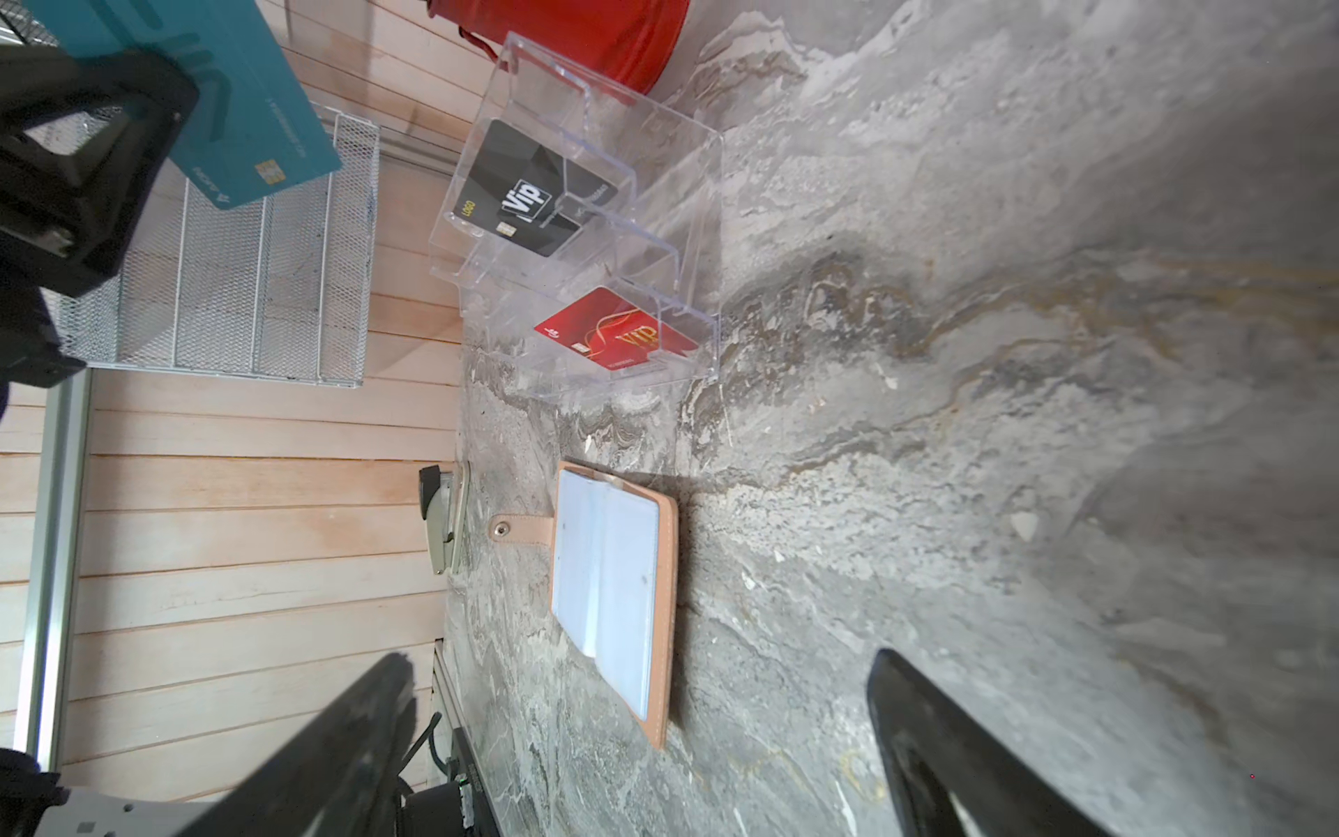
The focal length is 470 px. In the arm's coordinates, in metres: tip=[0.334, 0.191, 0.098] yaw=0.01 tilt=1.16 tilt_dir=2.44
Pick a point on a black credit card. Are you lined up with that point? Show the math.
Black credit card: at (532, 192)
Where the gripper would land if it went straight down: (882, 620)
Error right in the image ≈ -0.099 m
Error up in the image ≈ 0.160 m
Image right, in the arm's axes = (cos(yaw), sin(yaw)) = (cos(0.01), sin(0.01)) = (1.000, 0.010)
Image up, in the arm's axes = (-sin(yaw), cos(yaw)) = (-0.010, 1.000)
Move = error right × image right + error up × image up = -0.099 × (1.000, 0.010) + 0.160 × (-0.010, 1.000) = (-0.101, 0.159) m
Target = tip + move = (0.334, 0.191) + (-0.101, 0.159) = (0.233, 0.350) m
Distance to move = √((-0.101)² + 0.159²) = 0.188 m
Lined up (within 0.02 m)? 0.188 ≥ 0.02, so no
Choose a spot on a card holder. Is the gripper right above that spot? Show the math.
Card holder: at (616, 579)
Where the gripper would land if it went straight down: (882, 620)
Error right in the image ≈ -0.140 m
Error up in the image ≈ -0.007 m (as if seen from straight overhead; perspective puts the point's pixel above the landing spot)
Image right, in the arm's axes = (cos(yaw), sin(yaw)) = (cos(0.01), sin(0.01)) = (1.000, 0.010)
Image up, in the arm's axes = (-sin(yaw), cos(yaw)) = (-0.010, 1.000)
Move = error right × image right + error up × image up = -0.140 × (1.000, 0.010) + (-0.007) × (-0.010, 1.000) = (-0.140, -0.008) m
Target = tip + move = (0.334, 0.191) + (-0.140, -0.008) = (0.194, 0.183) m
Distance to move = √((-0.140)² + (-0.008)²) = 0.140 m
Lined up (within 0.02 m)? 0.140 ≥ 0.02, so no
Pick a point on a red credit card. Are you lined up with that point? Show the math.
Red credit card: at (616, 330)
Where the gripper would land if it went straight down: (882, 620)
Error right in the image ≈ -0.102 m
Error up in the image ≈ 0.108 m
Image right, in the arm's axes = (cos(yaw), sin(yaw)) = (cos(0.01), sin(0.01)) = (1.000, 0.010)
Image up, in the arm's axes = (-sin(yaw), cos(yaw)) = (-0.010, 1.000)
Move = error right × image right + error up × image up = -0.102 × (1.000, 0.010) + 0.108 × (-0.010, 1.000) = (-0.103, 0.107) m
Target = tip + move = (0.334, 0.191) + (-0.103, 0.107) = (0.231, 0.298) m
Distance to move = √((-0.103)² + 0.107²) = 0.149 m
Lined up (within 0.02 m)? 0.149 ≥ 0.02, so no
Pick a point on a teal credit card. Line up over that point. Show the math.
Teal credit card: at (217, 109)
Where the gripper would land if it went straight down: (882, 620)
Error right in the image ≈ -0.120 m
Error up in the image ≈ 0.166 m
Image right, in the arm's axes = (cos(yaw), sin(yaw)) = (cos(0.01), sin(0.01)) = (1.000, 0.010)
Image up, in the arm's axes = (-sin(yaw), cos(yaw)) = (-0.010, 1.000)
Move = error right × image right + error up × image up = -0.120 × (1.000, 0.010) + 0.166 × (-0.010, 1.000) = (-0.122, 0.165) m
Target = tip + move = (0.334, 0.191) + (-0.122, 0.165) = (0.212, 0.356) m
Distance to move = √((-0.122)² + 0.165²) = 0.205 m
Lined up already (within 0.02 m)? 0.205 ≥ 0.02, so no
